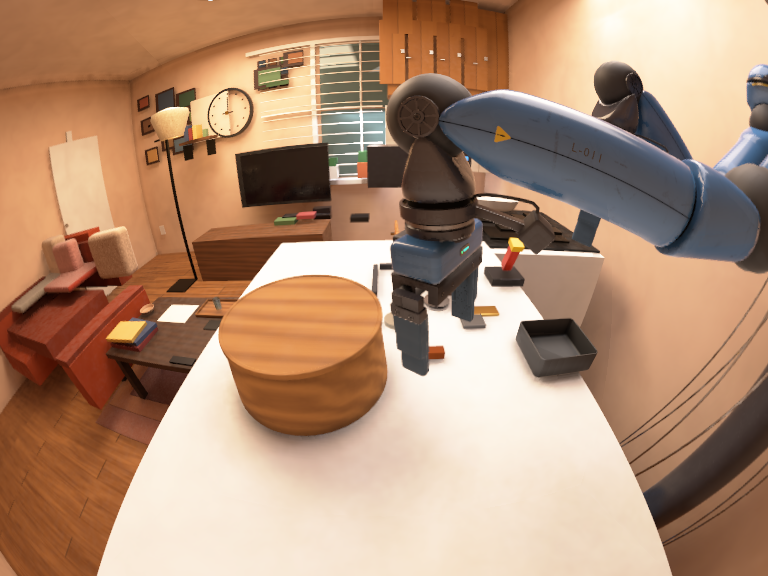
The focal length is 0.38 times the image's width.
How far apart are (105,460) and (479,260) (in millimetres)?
2042

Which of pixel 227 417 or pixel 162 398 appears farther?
pixel 162 398

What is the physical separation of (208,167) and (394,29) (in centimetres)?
260.8

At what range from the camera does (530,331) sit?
1.839ft

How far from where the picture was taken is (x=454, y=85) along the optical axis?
17.2 centimetres

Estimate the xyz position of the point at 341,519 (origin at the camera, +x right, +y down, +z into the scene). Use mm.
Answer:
(-52, 285, 276)

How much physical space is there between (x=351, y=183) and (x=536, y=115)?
118.15 inches

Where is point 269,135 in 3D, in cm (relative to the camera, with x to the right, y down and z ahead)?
(-128.2, -170.7, 277.6)

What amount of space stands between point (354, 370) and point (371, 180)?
1.810 metres

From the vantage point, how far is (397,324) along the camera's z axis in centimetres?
26.2

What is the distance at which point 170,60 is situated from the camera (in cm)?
211.1

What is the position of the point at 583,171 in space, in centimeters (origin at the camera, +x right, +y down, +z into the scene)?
(13.0, -7.6, 14.8)

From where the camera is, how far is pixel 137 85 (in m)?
2.190

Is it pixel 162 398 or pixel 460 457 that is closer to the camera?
pixel 460 457

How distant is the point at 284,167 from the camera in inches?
103.01

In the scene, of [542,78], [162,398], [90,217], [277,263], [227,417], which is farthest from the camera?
[90,217]

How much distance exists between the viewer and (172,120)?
178.6 cm

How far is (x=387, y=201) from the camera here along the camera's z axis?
320.2 centimetres

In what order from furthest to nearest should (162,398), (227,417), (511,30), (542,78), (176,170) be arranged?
(176,170) > (511,30) > (542,78) > (162,398) > (227,417)

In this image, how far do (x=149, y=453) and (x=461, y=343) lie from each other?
0.618m

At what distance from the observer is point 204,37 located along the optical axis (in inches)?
73.07

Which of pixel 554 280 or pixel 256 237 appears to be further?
pixel 256 237

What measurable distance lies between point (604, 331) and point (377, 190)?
8.652 ft
